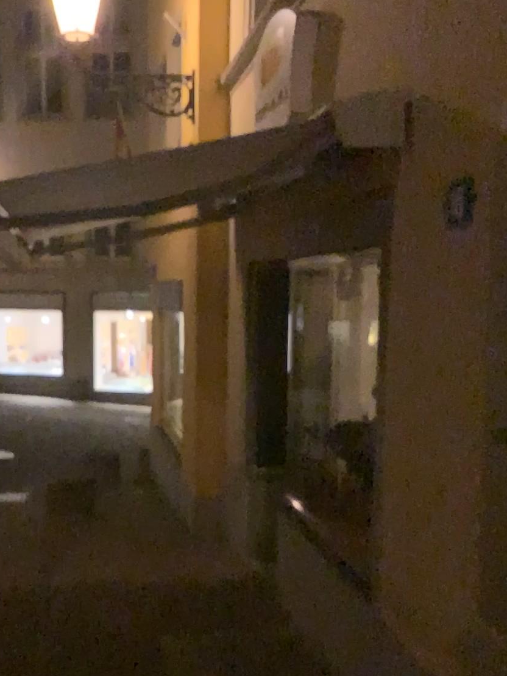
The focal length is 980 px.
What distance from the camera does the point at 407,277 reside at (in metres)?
3.77

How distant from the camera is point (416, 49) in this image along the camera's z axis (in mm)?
3716

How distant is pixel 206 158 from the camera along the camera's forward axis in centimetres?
434

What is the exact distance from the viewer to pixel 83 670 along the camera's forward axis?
4.53m

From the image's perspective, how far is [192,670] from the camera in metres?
4.53

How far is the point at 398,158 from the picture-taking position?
380 cm

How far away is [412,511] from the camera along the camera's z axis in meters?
3.76

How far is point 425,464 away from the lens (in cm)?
369

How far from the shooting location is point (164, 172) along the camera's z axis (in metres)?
4.42
